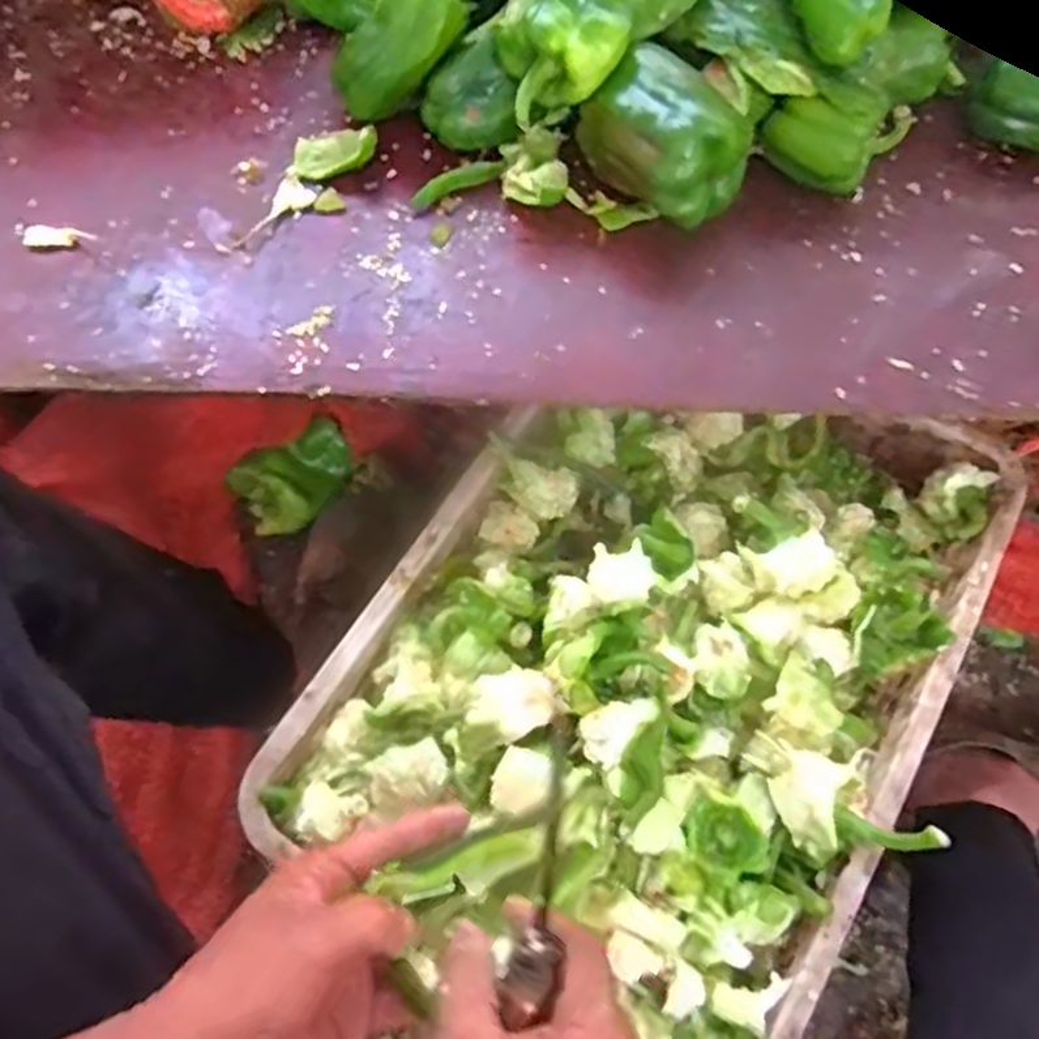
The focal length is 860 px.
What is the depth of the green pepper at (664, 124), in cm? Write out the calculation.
Edges: (601, 86), (733, 199)
Real size ~ 12.4 cm
Size in the image = sqrt((733 - 601)**2 + (199 - 86)**2) = 174 px
Distance = focal length * real size / size in the image = 860 * 12.4 / 174 = 61.3 cm
